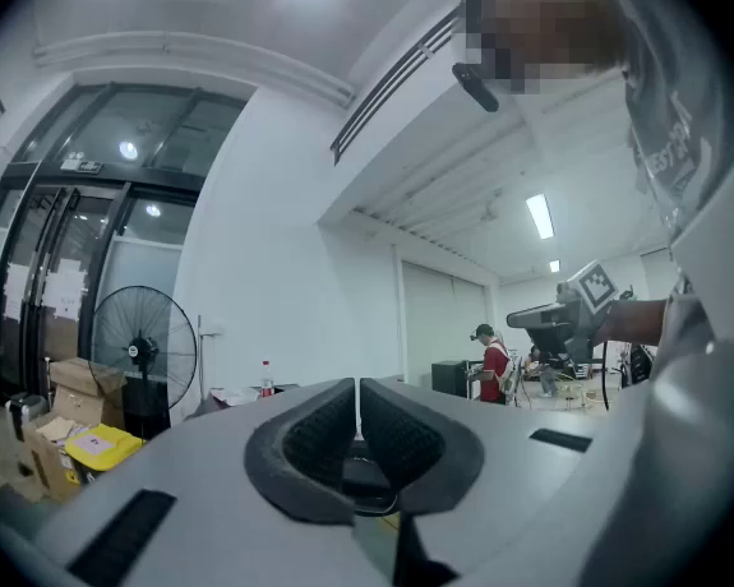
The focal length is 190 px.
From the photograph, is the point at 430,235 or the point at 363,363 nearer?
the point at 363,363

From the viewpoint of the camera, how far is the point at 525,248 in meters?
3.013

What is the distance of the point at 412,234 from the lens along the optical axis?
2.750 metres

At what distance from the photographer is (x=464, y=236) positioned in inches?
109.61

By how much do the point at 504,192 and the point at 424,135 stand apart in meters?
1.378

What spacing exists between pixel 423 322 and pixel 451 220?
5.003 ft

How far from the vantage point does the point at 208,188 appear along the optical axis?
1.290m

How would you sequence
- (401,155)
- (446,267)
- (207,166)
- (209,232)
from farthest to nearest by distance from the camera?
(446,267), (207,166), (209,232), (401,155)

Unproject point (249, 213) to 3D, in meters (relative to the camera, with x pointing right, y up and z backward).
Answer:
(-1.062, 0.720, -1.503)

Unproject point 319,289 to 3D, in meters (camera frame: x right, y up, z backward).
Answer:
(-0.450, 0.041, -1.809)

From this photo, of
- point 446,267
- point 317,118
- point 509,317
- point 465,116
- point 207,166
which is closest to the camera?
point 509,317

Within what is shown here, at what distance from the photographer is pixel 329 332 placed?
1.788 metres

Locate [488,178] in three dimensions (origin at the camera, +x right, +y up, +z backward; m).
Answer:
(1.224, 1.140, -1.580)

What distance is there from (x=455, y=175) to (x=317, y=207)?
4.783 ft

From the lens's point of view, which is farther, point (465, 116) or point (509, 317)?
point (465, 116)

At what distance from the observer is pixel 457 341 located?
3431mm

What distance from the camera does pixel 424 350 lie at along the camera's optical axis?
279.0 centimetres

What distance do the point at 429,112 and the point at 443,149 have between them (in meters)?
0.595

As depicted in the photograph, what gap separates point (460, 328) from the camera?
3.556 metres

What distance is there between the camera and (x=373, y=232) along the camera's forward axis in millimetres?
2278

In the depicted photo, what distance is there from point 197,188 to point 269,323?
158.7cm

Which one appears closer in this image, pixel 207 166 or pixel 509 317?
pixel 509 317

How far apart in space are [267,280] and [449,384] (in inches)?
96.06
